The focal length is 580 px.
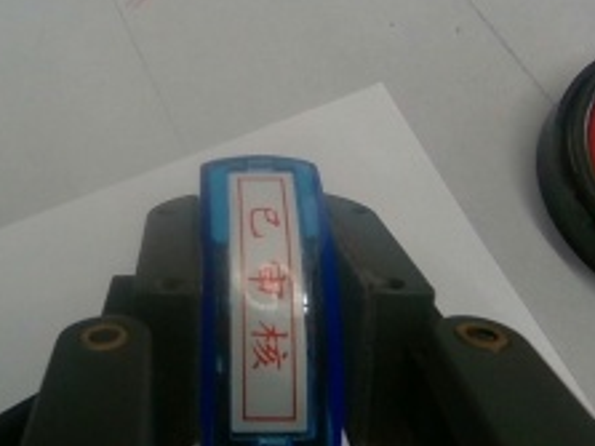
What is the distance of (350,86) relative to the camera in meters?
0.161

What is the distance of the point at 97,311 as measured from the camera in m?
0.134

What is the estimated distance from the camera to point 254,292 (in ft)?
0.230

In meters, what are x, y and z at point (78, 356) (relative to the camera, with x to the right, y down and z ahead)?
(-0.023, 0.014, 0.058)

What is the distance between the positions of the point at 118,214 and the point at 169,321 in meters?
0.086

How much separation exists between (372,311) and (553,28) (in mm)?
136

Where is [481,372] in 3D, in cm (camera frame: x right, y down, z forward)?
(1.8, 1.5, 6.3)

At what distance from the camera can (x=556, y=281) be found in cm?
14.4

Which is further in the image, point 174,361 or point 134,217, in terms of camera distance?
point 134,217

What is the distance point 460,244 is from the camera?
0.146 m

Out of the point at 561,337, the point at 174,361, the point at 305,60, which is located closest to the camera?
the point at 174,361

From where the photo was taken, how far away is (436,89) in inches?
6.39

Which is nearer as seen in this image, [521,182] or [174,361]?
[174,361]

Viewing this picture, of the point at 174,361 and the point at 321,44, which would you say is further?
the point at 321,44

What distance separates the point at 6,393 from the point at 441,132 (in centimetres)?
12.5

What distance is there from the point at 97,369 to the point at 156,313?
0.036 ft

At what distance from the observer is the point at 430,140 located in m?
0.156

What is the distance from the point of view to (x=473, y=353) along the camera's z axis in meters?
0.067

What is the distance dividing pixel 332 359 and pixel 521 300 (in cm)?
8.1

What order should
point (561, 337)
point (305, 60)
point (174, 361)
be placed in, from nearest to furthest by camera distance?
point (174, 361) → point (561, 337) → point (305, 60)

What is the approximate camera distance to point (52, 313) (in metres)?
0.133

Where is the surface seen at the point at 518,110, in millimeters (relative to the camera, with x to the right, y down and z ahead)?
(56, -29, 161)

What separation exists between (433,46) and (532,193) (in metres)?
0.049
